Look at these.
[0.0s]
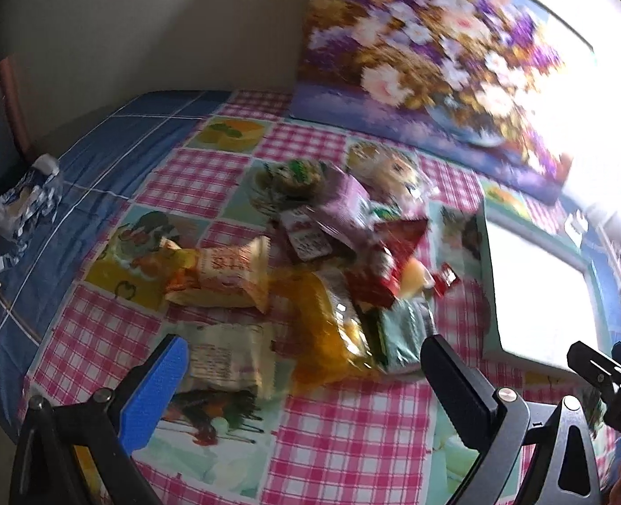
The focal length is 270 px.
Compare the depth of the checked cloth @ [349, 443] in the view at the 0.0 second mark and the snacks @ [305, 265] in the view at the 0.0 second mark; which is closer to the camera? the checked cloth
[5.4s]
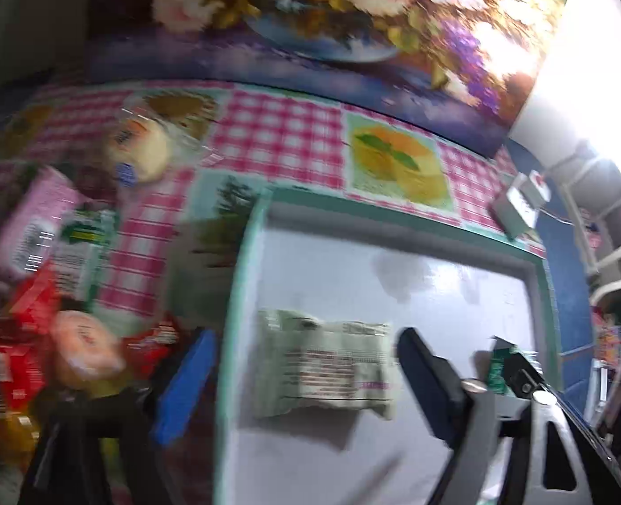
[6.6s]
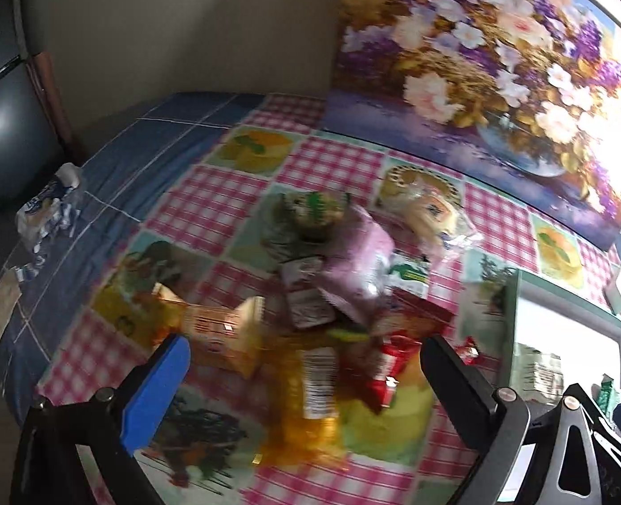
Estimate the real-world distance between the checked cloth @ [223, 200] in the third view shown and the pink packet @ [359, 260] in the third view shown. 7.6 inches
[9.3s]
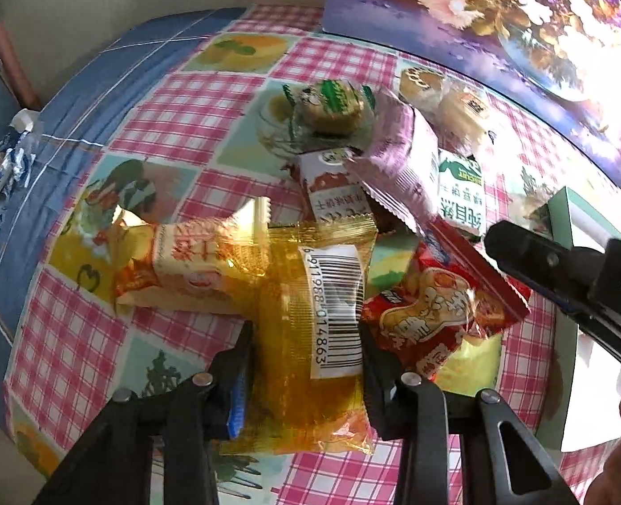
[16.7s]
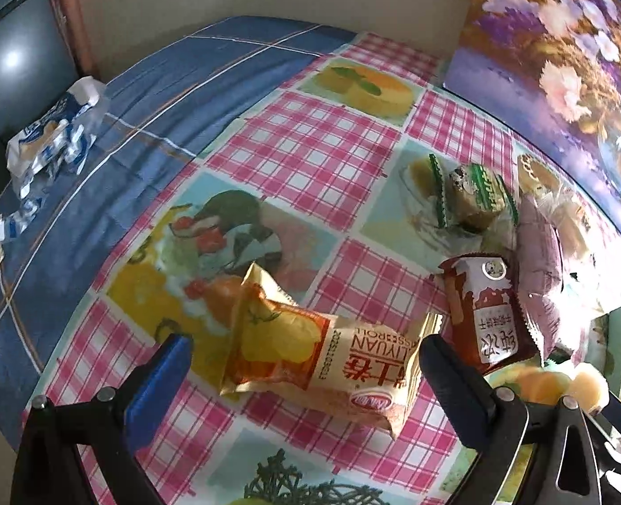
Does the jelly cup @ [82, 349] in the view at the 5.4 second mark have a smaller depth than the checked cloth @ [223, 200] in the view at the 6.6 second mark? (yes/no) yes
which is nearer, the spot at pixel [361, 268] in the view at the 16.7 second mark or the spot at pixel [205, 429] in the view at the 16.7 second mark the spot at pixel [205, 429] in the view at the 16.7 second mark
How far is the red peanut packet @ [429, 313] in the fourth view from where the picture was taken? 3.9 inches
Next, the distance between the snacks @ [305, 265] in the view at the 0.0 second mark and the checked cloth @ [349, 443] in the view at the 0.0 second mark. 6.1 inches
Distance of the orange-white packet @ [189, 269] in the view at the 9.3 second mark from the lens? 4.8 inches
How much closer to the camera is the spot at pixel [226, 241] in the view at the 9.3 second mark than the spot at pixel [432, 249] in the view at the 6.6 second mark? 5.1 inches
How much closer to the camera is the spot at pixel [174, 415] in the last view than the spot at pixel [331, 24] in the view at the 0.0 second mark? 8.6 inches
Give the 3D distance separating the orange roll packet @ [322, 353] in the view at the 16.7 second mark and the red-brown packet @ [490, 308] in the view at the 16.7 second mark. 4.0 inches
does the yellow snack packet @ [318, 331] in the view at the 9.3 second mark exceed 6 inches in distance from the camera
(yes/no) no
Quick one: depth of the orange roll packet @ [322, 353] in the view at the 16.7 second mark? 4.1 inches
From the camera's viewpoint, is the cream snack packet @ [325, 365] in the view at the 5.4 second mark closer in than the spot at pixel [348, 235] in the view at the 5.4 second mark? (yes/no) yes
